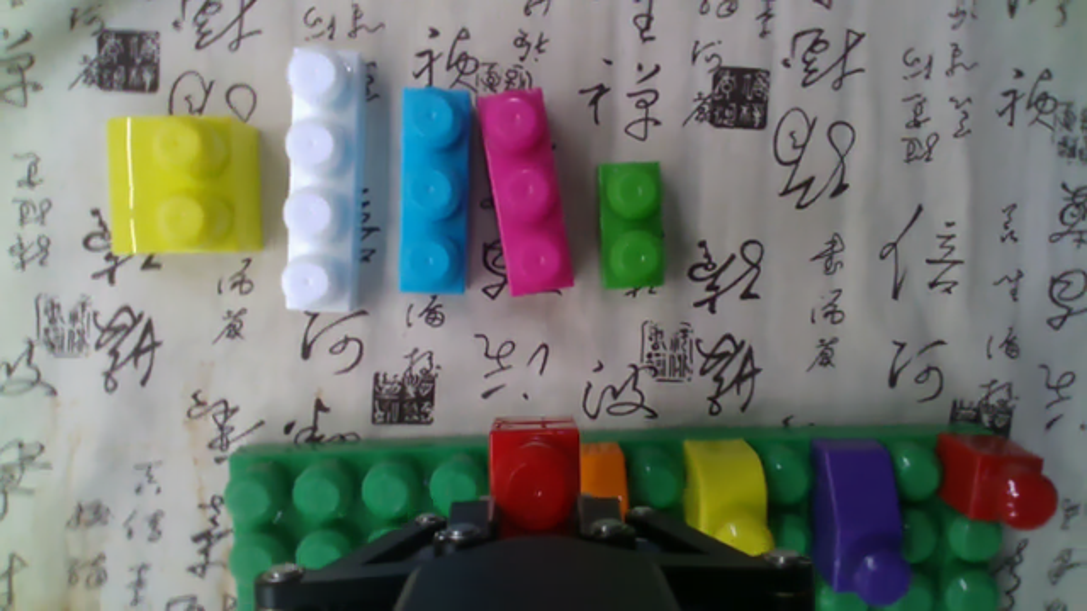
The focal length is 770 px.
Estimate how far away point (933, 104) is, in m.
0.401
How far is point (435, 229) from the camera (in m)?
0.350
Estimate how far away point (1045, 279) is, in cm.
41.1
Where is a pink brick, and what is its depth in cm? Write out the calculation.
Position in the image: (512, 111)
Endpoints: (508, 92), (544, 290)
Apparent size = √((544 - 508)² + (290 - 92)²) = 201 px
Actual size ≈ 8.9 cm
Depth = focal length · actual size / apparent size = 770 · 8.9 / 201 = 34.1 cm
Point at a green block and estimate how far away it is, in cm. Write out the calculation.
Position in the image: (632, 187)
Endpoints: (628, 163), (634, 286)
Apparent size = √((634 - 628)² + (286 - 163)²) = 123 px
Actual size ≈ 5.8 cm
Depth = focal length · actual size / apparent size = 770 · 5.8 / 123 = 36.3 cm
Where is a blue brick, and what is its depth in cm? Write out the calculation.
Position in the image: (435, 134)
Endpoints: (431, 293), (437, 89)
Apparent size = √((437 - 431)² + (293 - 89)²) = 204 px
Actual size ≈ 8.9 cm
Depth = focal length · actual size / apparent size = 770 · 8.9 / 204 = 33.6 cm
